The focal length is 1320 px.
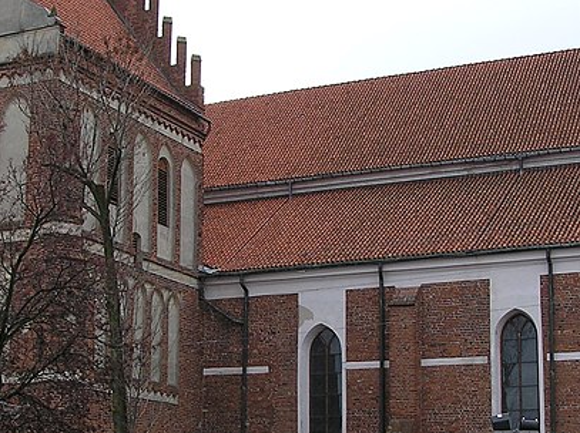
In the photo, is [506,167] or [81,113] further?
[506,167]

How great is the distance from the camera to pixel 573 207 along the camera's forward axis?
110 feet

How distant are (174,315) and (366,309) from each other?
522cm

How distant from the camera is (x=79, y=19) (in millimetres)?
33995

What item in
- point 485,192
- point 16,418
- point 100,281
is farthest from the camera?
point 485,192

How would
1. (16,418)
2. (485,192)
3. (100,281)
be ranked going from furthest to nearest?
(485,192) > (100,281) > (16,418)

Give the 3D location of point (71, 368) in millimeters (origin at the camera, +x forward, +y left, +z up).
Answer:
(21553, 3592, -2499)

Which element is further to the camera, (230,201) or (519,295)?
(230,201)

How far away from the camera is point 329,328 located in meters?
34.8

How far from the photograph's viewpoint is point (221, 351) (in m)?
35.8

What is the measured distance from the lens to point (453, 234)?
34316 mm

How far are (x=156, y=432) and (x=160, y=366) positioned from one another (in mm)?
1780

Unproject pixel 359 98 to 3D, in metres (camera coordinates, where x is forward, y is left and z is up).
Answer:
(42.76, -2.25, 3.78)

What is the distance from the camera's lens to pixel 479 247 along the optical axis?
109 feet

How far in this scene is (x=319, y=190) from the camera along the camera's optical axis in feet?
129

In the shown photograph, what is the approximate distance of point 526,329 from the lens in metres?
32.6

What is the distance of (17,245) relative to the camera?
30.2m

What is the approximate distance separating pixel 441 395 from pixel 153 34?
41.8 ft

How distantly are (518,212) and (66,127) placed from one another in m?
12.2

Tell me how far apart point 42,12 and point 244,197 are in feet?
35.2

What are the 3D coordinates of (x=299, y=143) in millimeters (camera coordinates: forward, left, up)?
(41427, -309, 2294)

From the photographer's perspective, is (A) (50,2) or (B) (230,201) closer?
(A) (50,2)

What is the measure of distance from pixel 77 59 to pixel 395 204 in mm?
10523
